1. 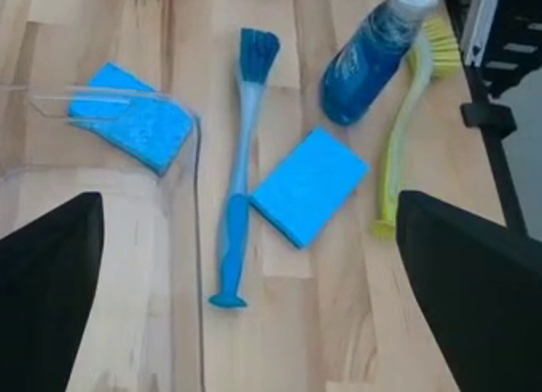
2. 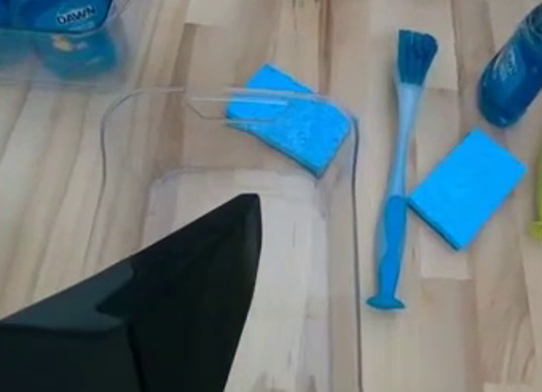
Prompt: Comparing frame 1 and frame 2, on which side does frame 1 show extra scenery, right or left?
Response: right

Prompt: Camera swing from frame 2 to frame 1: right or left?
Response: right

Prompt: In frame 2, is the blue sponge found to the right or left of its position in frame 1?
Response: right

